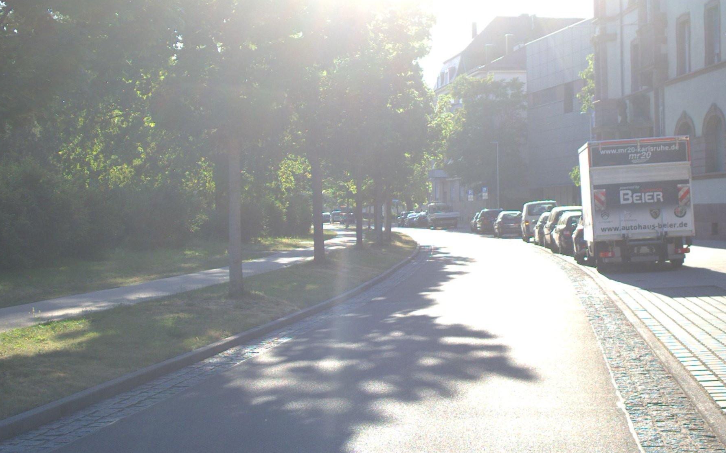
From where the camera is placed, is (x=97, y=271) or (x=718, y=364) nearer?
(x=718, y=364)

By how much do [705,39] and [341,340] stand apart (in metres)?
42.6

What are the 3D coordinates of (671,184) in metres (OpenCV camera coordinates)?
(7.07, -0.95, 32.00)

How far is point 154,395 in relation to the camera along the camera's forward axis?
12269mm

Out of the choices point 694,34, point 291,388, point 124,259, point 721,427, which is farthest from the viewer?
point 694,34

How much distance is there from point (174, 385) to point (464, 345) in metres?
4.04

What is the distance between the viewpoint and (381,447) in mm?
9017

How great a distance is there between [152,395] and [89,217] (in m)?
20.4

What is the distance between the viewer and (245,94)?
21.4 m

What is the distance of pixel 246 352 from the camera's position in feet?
53.5

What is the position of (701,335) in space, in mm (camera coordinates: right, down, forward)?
(3974, 1273, 16407)

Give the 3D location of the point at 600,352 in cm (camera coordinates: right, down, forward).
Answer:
(255, 134, 1499)

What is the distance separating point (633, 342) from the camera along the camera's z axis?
16.2 m

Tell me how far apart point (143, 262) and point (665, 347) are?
21331mm

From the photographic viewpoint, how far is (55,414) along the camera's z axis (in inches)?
412

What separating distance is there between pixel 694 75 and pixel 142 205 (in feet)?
83.9

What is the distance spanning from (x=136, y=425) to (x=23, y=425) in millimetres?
859

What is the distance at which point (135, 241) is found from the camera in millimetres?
43204

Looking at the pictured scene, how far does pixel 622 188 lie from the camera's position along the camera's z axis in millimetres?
32109

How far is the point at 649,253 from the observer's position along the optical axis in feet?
106

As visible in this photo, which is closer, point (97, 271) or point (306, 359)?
point (306, 359)

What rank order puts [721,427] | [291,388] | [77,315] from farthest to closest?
[77,315] > [291,388] > [721,427]

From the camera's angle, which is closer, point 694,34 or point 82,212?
point 82,212
